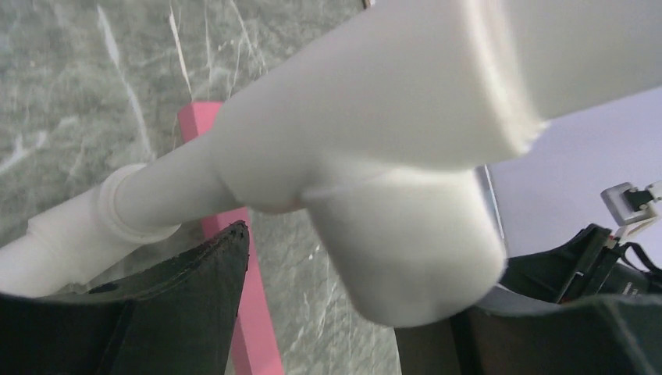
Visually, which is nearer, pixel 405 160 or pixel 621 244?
pixel 405 160

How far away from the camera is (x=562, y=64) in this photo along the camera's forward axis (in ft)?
0.18

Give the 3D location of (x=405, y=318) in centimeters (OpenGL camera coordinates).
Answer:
(1.7, -2.9, -7.5)

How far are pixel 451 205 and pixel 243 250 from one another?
0.314 ft

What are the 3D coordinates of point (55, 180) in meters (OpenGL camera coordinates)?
(-0.128, 0.004, -0.155)

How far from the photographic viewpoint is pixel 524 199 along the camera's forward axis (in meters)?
0.69

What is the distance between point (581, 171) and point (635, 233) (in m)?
0.33

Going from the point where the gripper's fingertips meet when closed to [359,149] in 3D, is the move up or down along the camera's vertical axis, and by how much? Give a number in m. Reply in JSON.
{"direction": "up", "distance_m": 0.025}

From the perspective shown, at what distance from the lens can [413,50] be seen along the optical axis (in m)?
0.06

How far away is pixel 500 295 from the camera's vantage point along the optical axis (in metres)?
0.07

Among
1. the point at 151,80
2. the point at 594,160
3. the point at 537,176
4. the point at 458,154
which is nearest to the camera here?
the point at 458,154

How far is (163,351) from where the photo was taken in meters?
0.07

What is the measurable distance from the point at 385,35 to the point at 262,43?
234 millimetres

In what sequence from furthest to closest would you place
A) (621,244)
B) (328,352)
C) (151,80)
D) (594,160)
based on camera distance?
(594,160)
(621,244)
(328,352)
(151,80)

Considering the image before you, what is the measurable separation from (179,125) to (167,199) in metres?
0.11

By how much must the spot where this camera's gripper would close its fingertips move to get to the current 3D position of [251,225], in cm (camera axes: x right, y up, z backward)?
(-4.8, -0.7, -8.2)

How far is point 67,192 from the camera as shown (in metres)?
0.16

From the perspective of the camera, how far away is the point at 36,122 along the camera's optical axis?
0.504 feet

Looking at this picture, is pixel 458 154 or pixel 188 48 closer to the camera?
pixel 458 154

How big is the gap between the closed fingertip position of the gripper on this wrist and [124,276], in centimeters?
10.3

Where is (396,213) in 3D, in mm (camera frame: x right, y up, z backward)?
(13, -5, -66)

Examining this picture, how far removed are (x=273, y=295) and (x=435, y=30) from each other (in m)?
0.21

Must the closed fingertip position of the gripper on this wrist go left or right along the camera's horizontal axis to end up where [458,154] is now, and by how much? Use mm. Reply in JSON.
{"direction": "right", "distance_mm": 30}

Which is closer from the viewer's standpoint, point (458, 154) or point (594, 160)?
point (458, 154)

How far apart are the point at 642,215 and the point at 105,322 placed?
1.471ft

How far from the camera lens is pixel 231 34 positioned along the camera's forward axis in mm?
247

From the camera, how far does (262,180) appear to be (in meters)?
0.08
